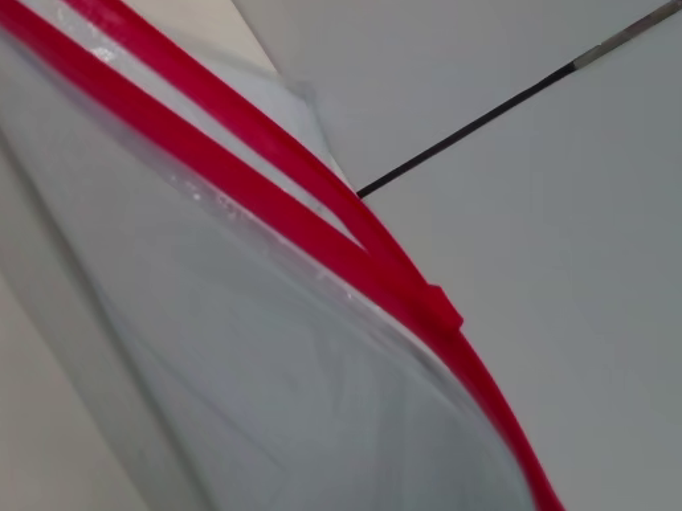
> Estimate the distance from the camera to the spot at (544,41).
Approximately 33.5cm
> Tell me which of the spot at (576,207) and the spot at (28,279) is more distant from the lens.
The spot at (576,207)
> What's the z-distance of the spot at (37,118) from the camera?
Approximately 25.6cm
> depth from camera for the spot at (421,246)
Approximately 40.2cm
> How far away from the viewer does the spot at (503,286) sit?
Approximately 39.2cm
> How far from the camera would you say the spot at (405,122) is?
Approximately 37.8cm
